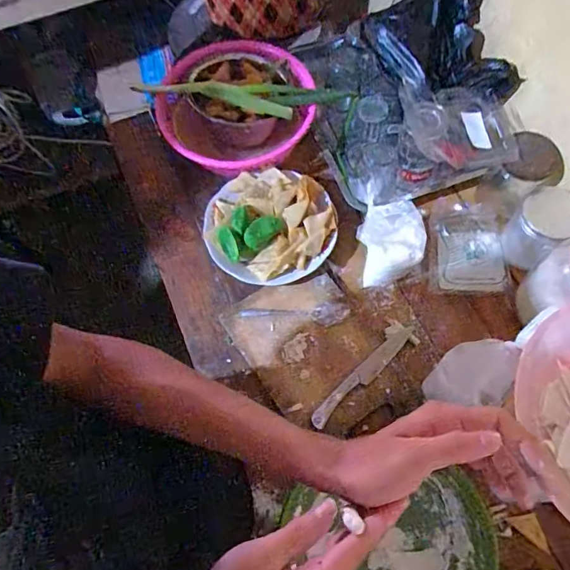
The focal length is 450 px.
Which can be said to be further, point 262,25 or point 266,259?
point 262,25

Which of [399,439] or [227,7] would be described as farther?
[227,7]

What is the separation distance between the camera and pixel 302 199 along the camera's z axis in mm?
702

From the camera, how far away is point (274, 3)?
3.002 ft

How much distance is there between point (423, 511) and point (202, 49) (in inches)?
31.80

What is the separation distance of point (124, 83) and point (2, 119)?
1.175 feet

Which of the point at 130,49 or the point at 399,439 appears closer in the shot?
the point at 399,439

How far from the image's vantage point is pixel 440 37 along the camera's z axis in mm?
738

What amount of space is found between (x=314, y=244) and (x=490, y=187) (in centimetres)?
32.0

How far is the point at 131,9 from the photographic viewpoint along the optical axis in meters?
1.18

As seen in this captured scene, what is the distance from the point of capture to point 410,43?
75.6 centimetres

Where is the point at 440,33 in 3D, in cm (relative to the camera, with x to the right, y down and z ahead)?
(25.4, -40.1, 73.6)

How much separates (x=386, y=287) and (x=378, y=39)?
409 millimetres

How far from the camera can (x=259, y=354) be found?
0.66m

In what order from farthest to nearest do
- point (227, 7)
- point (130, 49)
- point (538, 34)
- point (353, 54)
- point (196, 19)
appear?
point (130, 49)
point (196, 19)
point (227, 7)
point (353, 54)
point (538, 34)

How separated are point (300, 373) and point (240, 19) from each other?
28.72 inches

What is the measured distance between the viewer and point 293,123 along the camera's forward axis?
0.74 metres

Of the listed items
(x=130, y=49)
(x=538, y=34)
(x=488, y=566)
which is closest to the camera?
(x=488, y=566)

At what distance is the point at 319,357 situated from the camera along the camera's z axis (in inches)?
25.64

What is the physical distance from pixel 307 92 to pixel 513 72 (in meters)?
0.31

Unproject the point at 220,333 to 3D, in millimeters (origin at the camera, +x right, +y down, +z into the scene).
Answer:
(-93, 75, 676)

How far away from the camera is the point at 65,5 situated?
1.17 metres

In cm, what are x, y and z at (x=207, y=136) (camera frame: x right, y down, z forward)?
(-12.5, -24.4, 77.0)
